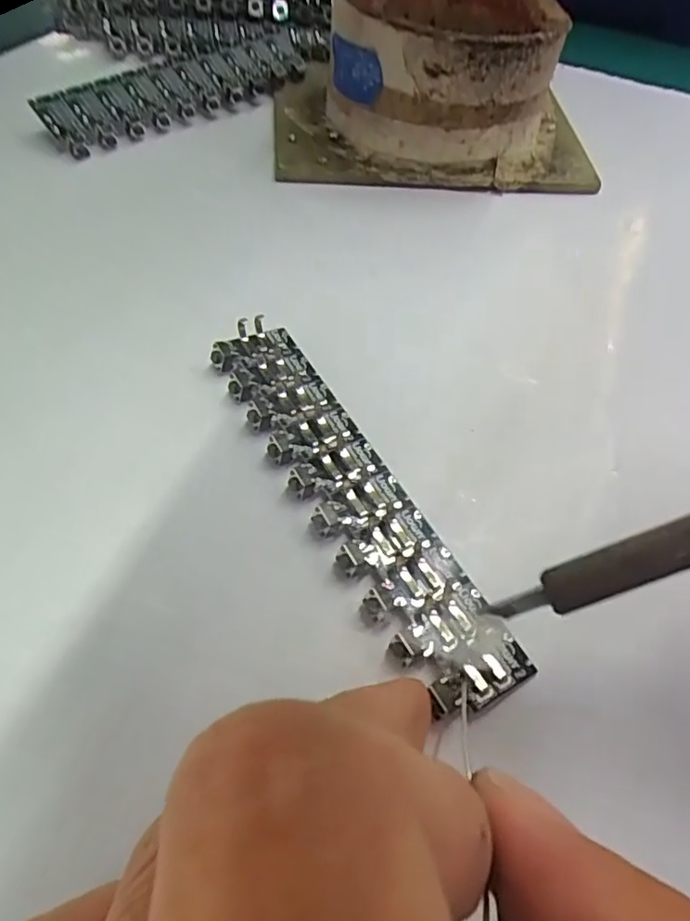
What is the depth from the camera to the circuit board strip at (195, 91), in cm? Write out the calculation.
Opposite edges: (46, 130), (326, 45)
Real size parallel to the image plane: about 11.3 cm
Size in the image = sqrt((326 - 46)^2 + (130 - 45)^2) = 293 px
Focal length: about 610 px
Depth = focal length * real size / size in the image = 610 * 11.3 / 293 = 23.5 cm
